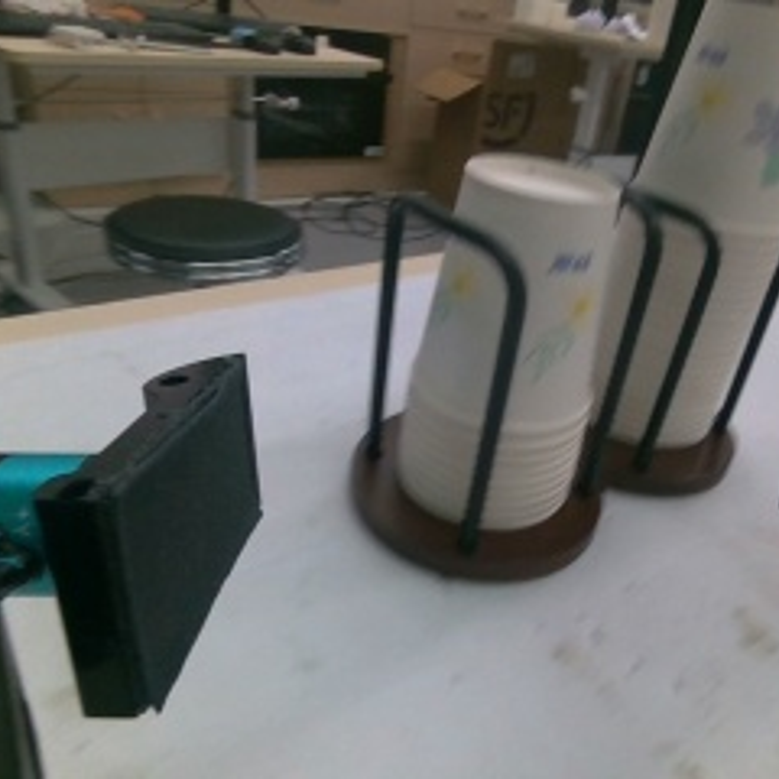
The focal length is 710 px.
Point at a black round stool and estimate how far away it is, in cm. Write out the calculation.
Location: (202, 238)
Edge pixels: (108, 240), (300, 240)
Apparent span = 300 - 108 = 192 px
Physical span ≈ 28.8 cm
Distance = focal length × physical span / apparent span = 710 × 28.8 / 192 = 106.5 cm
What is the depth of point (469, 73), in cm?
261.3
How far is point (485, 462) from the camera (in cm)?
23.9
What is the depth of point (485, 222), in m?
0.225
